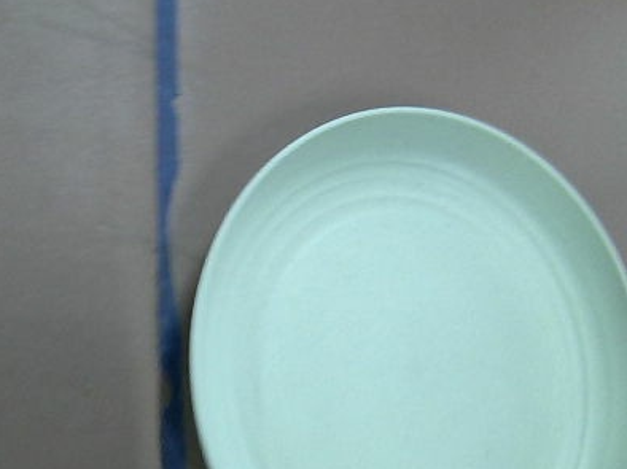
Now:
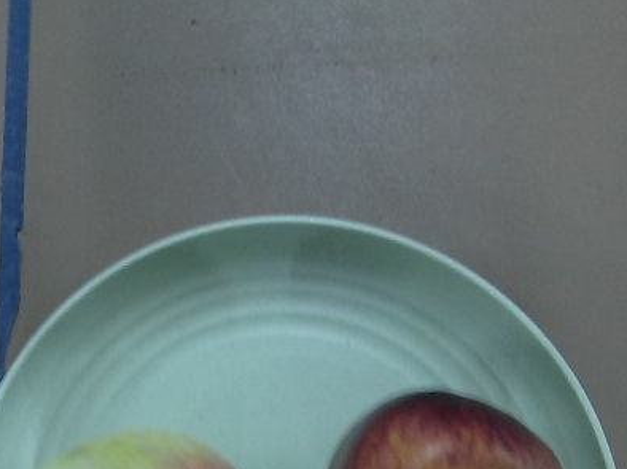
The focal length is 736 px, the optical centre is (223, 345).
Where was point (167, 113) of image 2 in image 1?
[303, 17]
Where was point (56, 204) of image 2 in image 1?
[209, 80]
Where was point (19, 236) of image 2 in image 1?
[174, 103]
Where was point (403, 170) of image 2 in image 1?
[480, 101]
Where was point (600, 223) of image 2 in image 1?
[601, 161]
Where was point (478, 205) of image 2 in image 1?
[529, 136]
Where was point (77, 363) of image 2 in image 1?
[265, 224]
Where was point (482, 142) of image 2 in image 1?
[529, 89]
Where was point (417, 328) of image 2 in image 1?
[510, 221]
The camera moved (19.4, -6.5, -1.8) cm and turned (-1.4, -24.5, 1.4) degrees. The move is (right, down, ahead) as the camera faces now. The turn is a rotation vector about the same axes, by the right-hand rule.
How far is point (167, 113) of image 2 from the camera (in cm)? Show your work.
Match in image 1: (303, 17)
Lens distortion: small
Without the rotation = (303, 17) rotated by (1.4, 24.5, -1.4) degrees = (653, -64)
Disparity in x = 653 - 167 = 486 px
Pixels from centre = 653 - 223 = 430 px
Depth = (focal length * move right - pixels from centre * move ahead) / disparity = (736 * 19.4 - 430 * (-1.8)) / 486 = (14278.4 - (-774)) / 486 = 15052.4 / 486 = 31.0 cm
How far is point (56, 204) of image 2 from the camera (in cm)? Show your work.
Match in image 1: (209, 80)
Lens distortion: small
Without the rotation = (209, 80) rotated by (1.4, 24.5, -1.4) degrees = (535, 31)
Disparity in x = 535 - 56 = 479 px
Pixels from centre = 535 - 223 = 312 px
Depth = (focal length * move right - pixels from centre * move ahead) / disparity = (736 * 19.4 - 312 * (-1.8)) / 479 = (14278.4 - (-561.6)) / 479 = 14840 / 479 = 31.0 cm
